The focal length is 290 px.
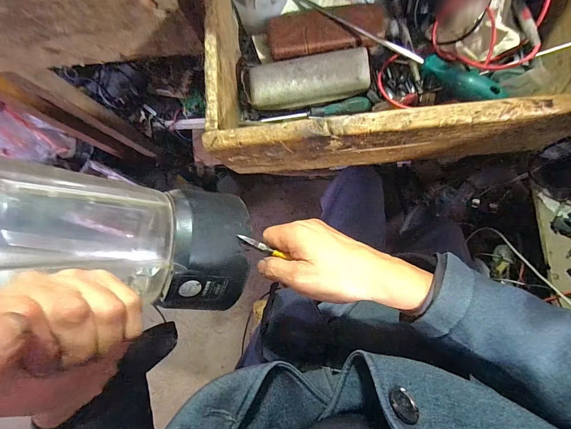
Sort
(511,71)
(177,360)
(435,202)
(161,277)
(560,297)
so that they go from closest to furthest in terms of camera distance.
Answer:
(161,277)
(511,71)
(560,297)
(435,202)
(177,360)

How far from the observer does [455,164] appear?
83.3 cm

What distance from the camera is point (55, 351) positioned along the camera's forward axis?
0.17 metres

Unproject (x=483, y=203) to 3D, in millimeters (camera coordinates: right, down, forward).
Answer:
(532, -30, 786)

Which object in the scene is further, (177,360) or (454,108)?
(177,360)

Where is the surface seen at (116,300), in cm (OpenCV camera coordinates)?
(-11.3, 5.8, 19.7)

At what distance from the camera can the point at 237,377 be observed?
0.23 metres

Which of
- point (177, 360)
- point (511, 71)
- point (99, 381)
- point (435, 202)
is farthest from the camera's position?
point (177, 360)

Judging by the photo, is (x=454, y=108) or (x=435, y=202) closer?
(x=454, y=108)

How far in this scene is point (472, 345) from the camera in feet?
0.75

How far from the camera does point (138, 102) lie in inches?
34.84

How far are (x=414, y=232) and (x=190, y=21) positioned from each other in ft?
2.73

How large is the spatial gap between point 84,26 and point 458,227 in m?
0.94

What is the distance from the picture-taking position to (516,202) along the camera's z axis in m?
0.71

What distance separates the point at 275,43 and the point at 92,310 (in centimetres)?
35.6

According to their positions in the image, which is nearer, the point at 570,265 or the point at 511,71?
the point at 511,71

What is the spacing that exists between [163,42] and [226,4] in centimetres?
12.1

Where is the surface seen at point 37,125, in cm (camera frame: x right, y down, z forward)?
(-78.8, -28.1, 94.7)

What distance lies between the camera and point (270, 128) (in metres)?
0.31

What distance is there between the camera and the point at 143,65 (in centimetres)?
80.3

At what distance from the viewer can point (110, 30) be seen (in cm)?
42.6

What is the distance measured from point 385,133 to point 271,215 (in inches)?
31.05

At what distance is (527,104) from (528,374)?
231 mm
